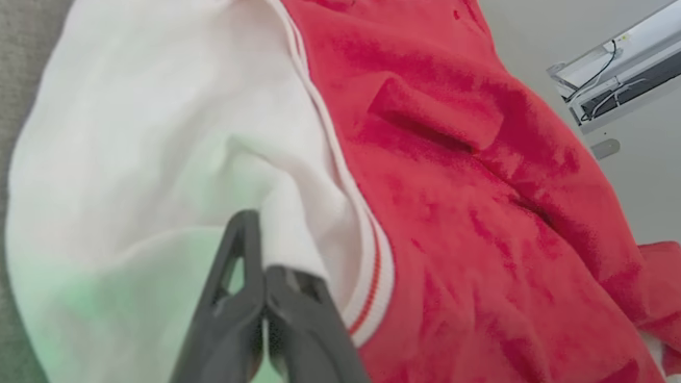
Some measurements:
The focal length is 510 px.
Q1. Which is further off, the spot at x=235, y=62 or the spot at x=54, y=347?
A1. The spot at x=235, y=62 is the farther one.

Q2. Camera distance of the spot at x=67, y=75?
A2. Its depth is about 0.112 meters.

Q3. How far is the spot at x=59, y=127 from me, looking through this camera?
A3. 0.106 meters.

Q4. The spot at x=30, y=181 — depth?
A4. Roughly 0.099 meters from the viewpoint.

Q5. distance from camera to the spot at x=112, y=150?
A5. Somewhere near 0.112 meters.

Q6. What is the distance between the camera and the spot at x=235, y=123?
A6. Looks like 0.131 meters.

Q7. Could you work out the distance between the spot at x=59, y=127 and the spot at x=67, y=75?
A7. Roughly 0.015 meters.

